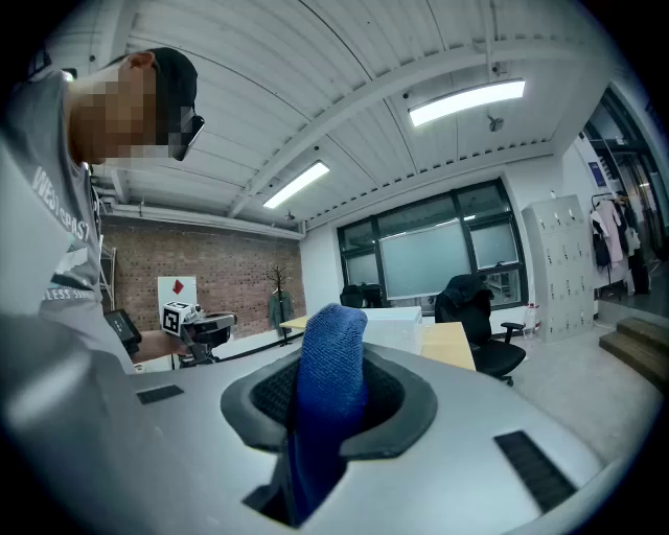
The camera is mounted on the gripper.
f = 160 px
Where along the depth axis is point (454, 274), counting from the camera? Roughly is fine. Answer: Roughly 242 centimetres from the viewpoint.
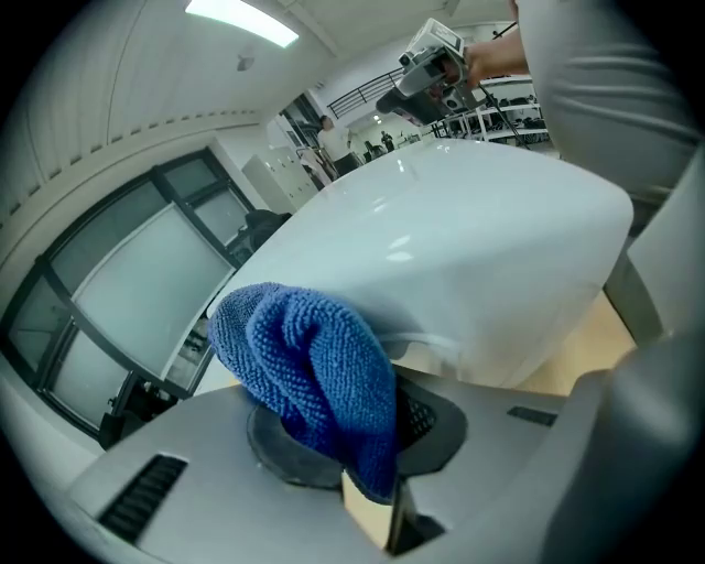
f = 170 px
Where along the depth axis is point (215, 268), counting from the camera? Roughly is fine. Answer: Roughly 182 centimetres from the viewpoint.
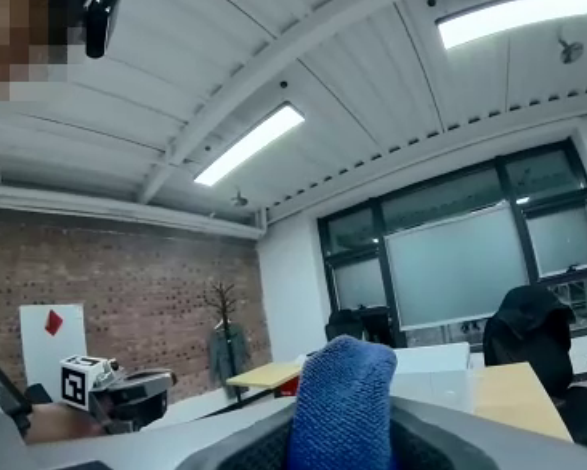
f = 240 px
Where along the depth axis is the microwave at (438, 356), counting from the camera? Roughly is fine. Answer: Roughly 61 centimetres from the viewpoint.
